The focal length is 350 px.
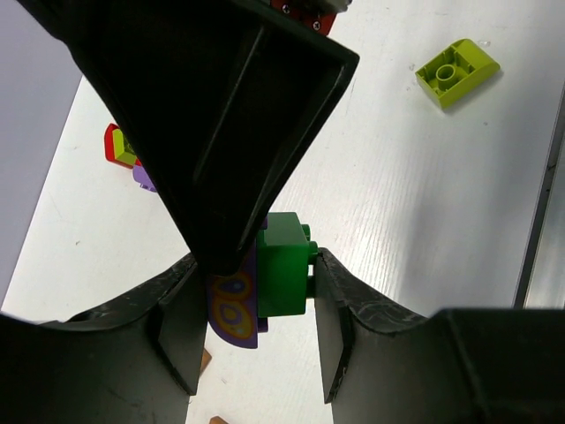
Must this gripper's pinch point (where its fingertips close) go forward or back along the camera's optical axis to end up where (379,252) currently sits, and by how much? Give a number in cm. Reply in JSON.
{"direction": "forward", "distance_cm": 12.8}

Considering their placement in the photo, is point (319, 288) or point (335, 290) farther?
point (319, 288)

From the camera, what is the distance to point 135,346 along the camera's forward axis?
67 millimetres

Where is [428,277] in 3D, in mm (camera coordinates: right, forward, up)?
(112, 254, -46)

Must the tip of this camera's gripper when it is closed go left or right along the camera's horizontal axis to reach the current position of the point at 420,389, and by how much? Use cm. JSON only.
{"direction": "right", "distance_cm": 2.5}

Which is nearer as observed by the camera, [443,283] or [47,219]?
[443,283]

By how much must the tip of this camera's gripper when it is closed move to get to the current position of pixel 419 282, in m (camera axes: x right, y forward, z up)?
(0.112, 0.107, -0.033)

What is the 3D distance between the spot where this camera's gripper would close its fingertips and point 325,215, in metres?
0.168

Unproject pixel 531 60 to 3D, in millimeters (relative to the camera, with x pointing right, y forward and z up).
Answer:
(185, 248, 112)

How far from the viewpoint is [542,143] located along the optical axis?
234 mm

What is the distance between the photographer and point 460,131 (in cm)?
26.4

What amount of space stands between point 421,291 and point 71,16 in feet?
0.841

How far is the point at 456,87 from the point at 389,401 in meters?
0.260

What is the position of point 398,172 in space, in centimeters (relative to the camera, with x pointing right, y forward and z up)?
(10.0, 28.3, 3.5)

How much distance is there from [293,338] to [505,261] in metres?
0.173

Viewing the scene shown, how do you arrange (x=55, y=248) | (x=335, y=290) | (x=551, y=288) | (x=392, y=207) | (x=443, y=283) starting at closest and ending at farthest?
(x=335, y=290) < (x=551, y=288) < (x=443, y=283) < (x=392, y=207) < (x=55, y=248)

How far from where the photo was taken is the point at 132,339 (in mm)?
65

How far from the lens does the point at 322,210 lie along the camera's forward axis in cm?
31.2

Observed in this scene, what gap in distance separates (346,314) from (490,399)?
0.158 feet

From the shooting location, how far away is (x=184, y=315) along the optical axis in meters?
0.099

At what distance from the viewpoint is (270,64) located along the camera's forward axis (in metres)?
0.089

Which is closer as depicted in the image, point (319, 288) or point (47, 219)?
point (319, 288)

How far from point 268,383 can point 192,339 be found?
8.70 inches

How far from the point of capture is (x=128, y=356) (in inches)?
2.50

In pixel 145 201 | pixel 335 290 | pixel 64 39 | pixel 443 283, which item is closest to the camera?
pixel 64 39

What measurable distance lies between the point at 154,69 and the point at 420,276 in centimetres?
23.5

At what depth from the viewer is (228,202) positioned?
107mm
